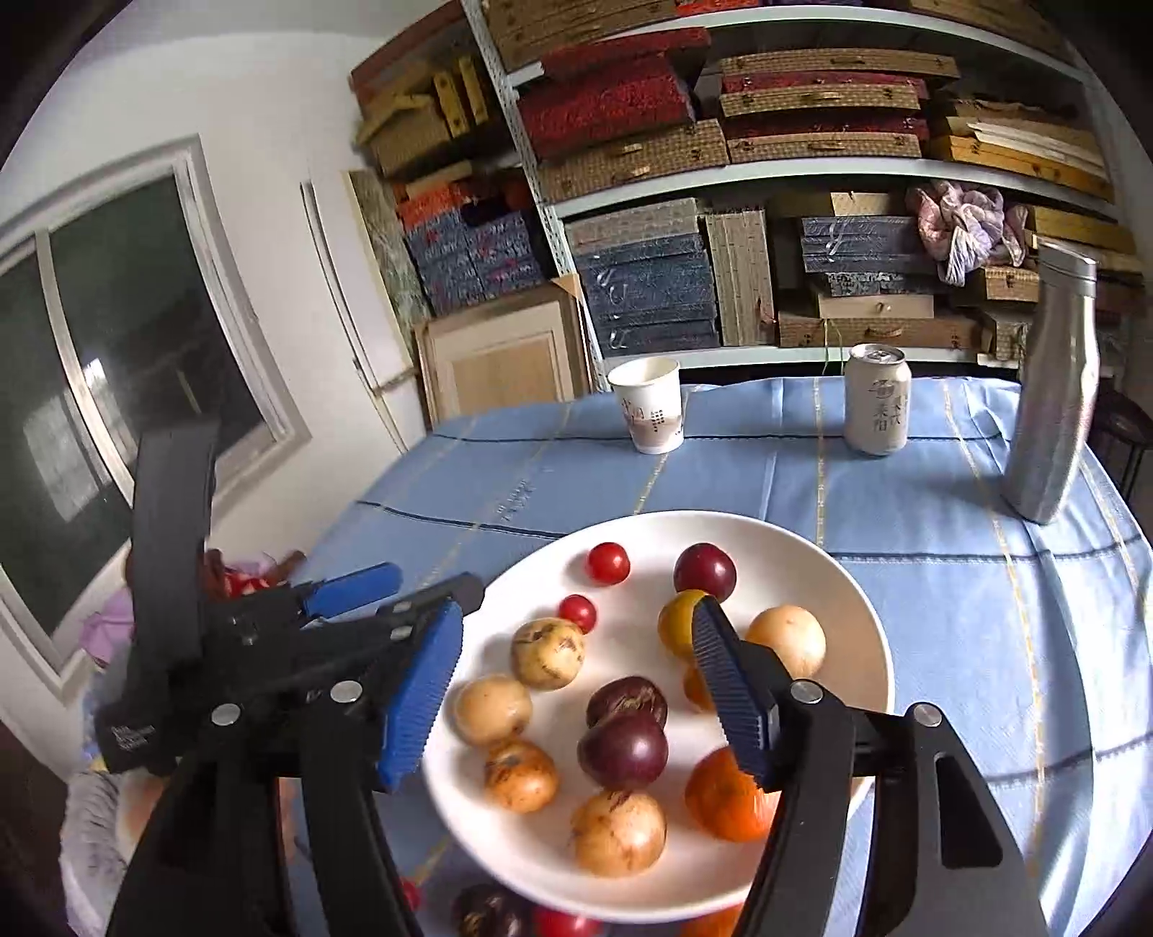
The physical length of the paper cup comes to roughly 0.10 m.
In terms of distance to the camera, between the paper cup and the white plate the larger belongs to the paper cup.
Side to side, the width of the paper cup is about 0.06 m.
